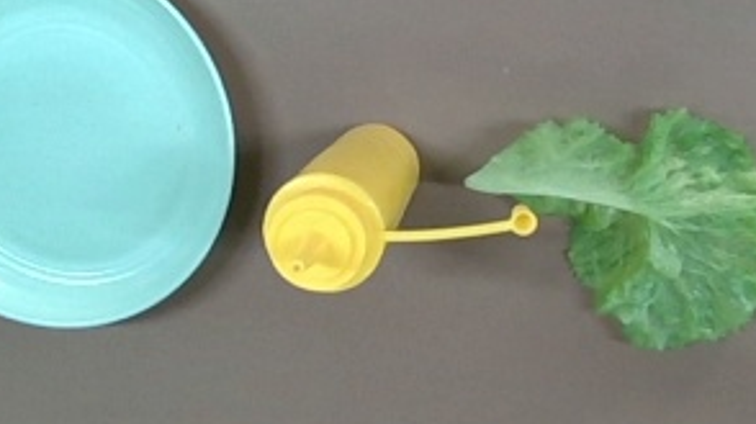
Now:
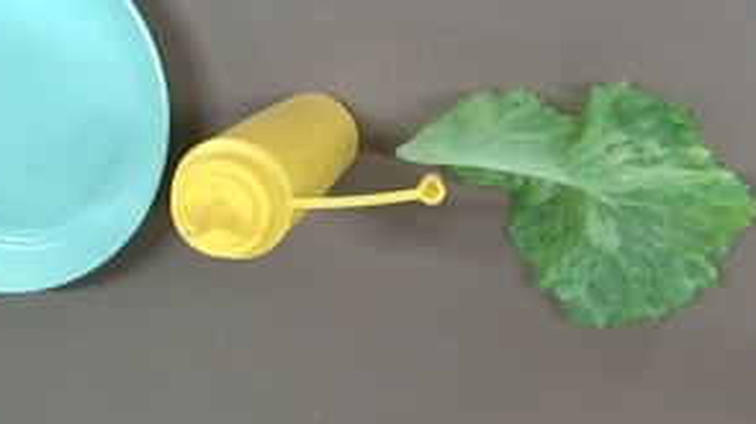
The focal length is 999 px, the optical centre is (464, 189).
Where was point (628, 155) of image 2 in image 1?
[687, 181]
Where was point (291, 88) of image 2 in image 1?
[353, 120]
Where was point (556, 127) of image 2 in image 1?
[618, 154]
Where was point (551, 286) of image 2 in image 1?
[613, 310]
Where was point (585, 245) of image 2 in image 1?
[646, 269]
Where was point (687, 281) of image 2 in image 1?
[745, 302]
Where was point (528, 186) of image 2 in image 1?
[589, 212]
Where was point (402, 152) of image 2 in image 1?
[471, 182]
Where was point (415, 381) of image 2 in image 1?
[474, 406]
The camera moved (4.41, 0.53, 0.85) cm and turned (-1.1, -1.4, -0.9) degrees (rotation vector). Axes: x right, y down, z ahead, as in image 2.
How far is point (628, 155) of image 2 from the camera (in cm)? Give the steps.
Same point in image 1: (687, 181)
Lens distortion: small
With the camera's turn undone = (687, 181) rotated by (1.1, 1.4, 0.9) degrees = (713, 165)
Parallax in x = 713 − 628 = 85 px
Pixels from centre = 713 − 464 = 249 px
Depth = (focal length × move right − pixels from centre × move ahead) / parallax = (999 × 4.41 − 249 × 0.85) / 85 = (4405.59 − 211.65) / 85 = 4193.94 / 85 = 49.3 cm
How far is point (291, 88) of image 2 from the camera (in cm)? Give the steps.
Same point in image 1: (353, 120)
Lens distortion: small
With the camera's turn undone = (353, 120) rotated by (1.1, 1.4, 0.9) degrees = (379, 99)
Parallax in x = 379 − 291 = 88 px
Pixels from centre = 379 − 464 = -85 px
Depth = (focal length × move right − pixels from centre × move ahead) / parallax = (999 × 4.41 − (-85) × 0.85) / 88 = (4405.59 − (-72.25)) / 88 = 4477.84 / 88 = 50.9 cm
